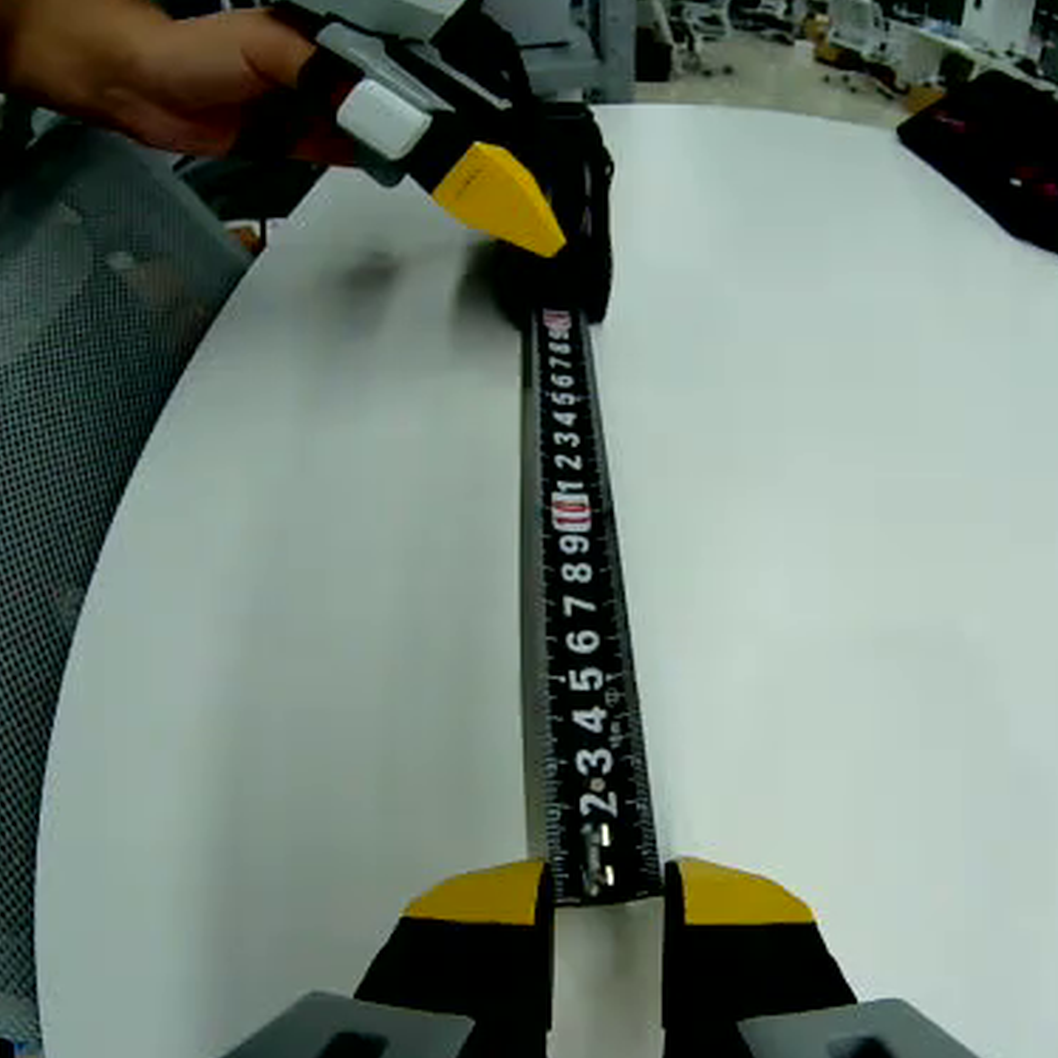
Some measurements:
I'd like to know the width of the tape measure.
Roughly 1.0 inches.
